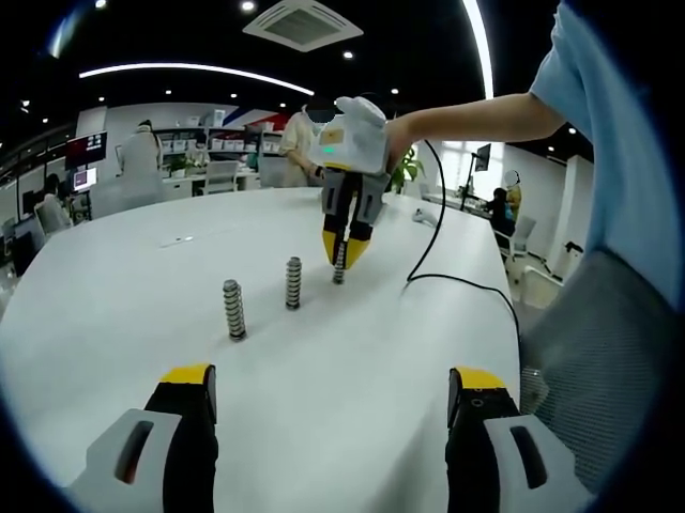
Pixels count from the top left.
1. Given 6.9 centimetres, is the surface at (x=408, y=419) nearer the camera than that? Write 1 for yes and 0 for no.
0
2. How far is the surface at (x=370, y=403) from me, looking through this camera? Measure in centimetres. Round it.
15 centimetres
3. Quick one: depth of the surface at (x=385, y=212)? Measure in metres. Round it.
0.91 metres
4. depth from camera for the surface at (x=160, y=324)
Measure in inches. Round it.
7 inches
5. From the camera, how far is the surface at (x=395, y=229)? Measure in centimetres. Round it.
65 centimetres
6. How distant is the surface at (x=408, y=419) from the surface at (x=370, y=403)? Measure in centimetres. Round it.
3 centimetres
